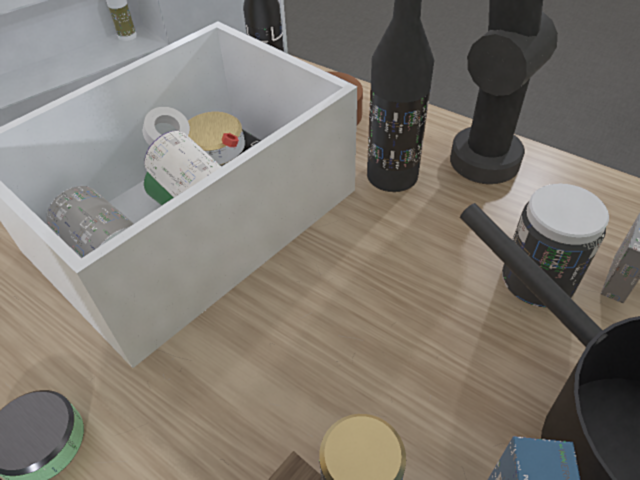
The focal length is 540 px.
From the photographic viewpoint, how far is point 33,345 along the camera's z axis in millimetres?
626

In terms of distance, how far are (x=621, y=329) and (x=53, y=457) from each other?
0.538 meters

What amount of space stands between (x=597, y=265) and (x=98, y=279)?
57.7 cm

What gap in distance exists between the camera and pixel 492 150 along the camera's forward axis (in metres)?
0.758

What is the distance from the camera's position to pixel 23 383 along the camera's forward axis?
0.594 meters

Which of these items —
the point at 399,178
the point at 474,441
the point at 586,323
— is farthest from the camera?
the point at 399,178

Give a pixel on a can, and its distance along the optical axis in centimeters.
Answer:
[38, 435], 51.8 centimeters

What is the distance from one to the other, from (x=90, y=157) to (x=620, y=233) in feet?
2.309

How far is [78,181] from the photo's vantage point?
2.373ft

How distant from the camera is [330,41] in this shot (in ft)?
9.059

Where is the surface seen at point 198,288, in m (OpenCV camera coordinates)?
(-0.138, 0.055, 0.619)

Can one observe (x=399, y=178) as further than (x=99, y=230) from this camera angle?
Yes

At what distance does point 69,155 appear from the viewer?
2.277 feet

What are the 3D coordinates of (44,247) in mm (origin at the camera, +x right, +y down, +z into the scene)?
(-268, 7, 529)

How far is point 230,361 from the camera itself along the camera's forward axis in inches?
23.79

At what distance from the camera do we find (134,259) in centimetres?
52.0

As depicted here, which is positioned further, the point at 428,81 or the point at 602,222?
the point at 428,81

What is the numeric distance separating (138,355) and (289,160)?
275mm
